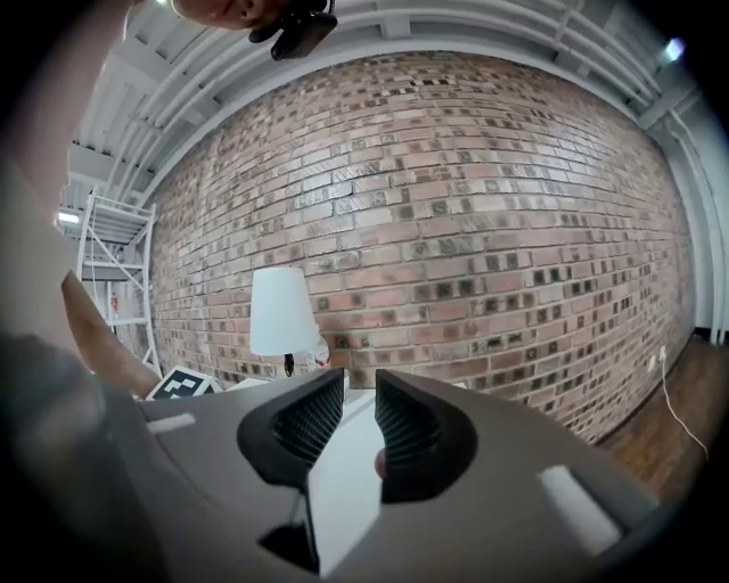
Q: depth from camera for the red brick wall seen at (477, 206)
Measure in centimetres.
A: 42.2 centimetres
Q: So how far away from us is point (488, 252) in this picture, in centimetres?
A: 42.1 centimetres
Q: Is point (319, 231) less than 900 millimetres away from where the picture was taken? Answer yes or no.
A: Yes
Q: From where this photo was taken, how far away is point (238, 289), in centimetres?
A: 59.0 centimetres
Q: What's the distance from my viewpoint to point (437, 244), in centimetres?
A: 45.0 centimetres
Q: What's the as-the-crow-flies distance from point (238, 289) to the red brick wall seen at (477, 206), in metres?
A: 0.880 metres
